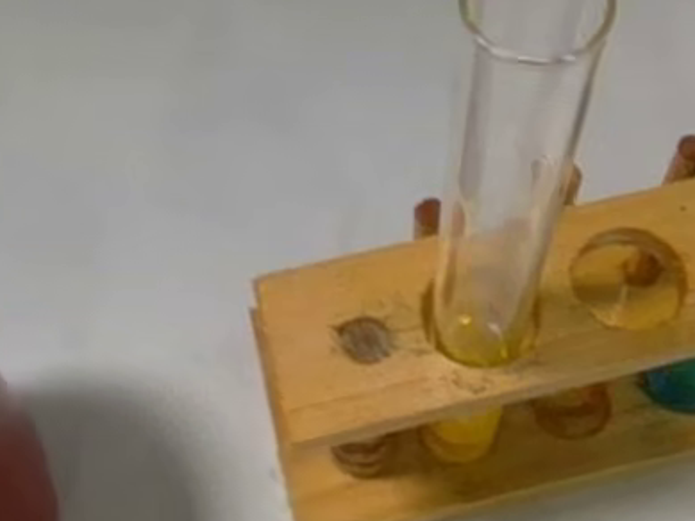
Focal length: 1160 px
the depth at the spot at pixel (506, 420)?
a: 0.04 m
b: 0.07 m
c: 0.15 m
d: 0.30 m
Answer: d: 0.30 m
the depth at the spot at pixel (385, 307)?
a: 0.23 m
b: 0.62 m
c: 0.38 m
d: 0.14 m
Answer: a: 0.23 m
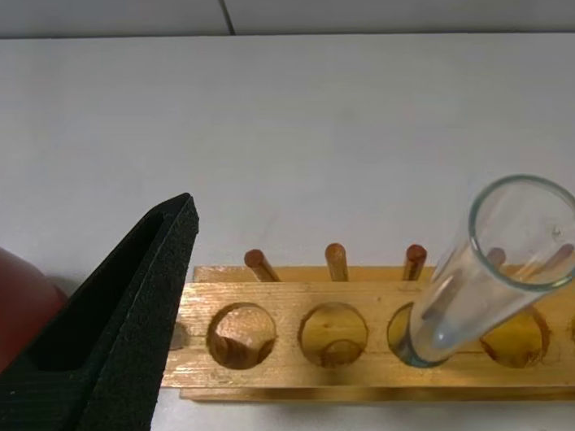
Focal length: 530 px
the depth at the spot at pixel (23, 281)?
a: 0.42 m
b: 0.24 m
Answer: b: 0.24 m
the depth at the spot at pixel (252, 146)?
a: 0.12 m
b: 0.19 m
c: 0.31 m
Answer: c: 0.31 m
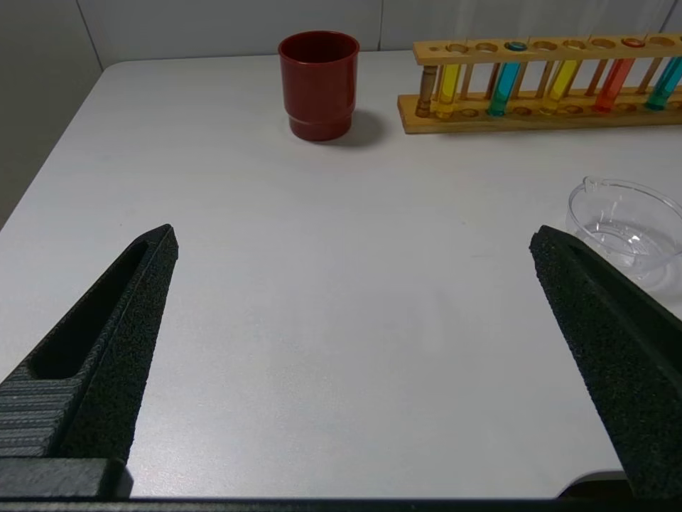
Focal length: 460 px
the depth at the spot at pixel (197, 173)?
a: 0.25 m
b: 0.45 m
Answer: b: 0.45 m
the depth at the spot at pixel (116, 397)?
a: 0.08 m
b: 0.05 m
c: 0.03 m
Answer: a: 0.08 m
